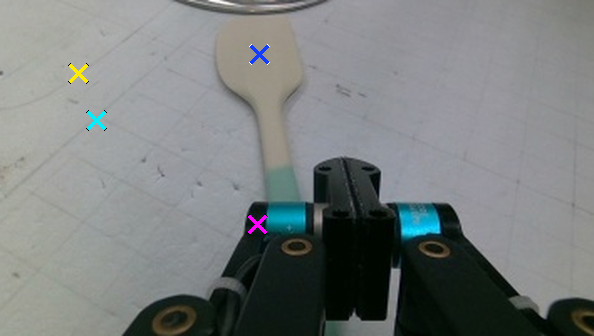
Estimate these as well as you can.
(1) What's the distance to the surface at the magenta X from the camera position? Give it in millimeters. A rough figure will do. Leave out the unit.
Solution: 79
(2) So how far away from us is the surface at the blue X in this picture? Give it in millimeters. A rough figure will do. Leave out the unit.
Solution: 189
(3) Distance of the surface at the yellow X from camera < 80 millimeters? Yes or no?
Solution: no
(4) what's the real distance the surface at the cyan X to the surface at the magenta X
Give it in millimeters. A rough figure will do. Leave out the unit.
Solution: 114
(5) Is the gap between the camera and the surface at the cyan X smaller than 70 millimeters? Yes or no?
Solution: no
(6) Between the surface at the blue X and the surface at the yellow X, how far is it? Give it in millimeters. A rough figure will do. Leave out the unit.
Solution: 85
